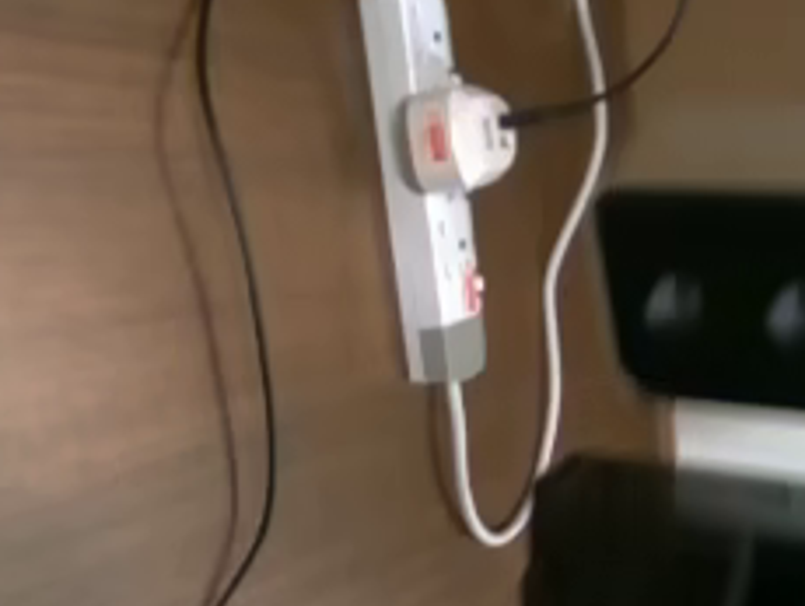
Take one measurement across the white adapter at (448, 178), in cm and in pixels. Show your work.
Real span ≈ 6.3 cm
Opposite edges: (382, 187), (507, 171)
Apparent span = sqrt((507 - 382)^2 + (187 - 171)^2) = 126 px
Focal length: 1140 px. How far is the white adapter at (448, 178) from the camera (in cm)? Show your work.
Distance from the camera = focal length * real span / apparent span = 1140 * 6.3 / 126 = 57.0 cm
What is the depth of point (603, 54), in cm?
83.9
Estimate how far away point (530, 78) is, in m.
0.73
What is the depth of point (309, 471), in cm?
51.6
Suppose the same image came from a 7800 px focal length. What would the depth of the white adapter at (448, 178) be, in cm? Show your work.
Distance from the camera = focal length * real span / apparent span = 7800 * 6.3 / 126 = 390.0 cm
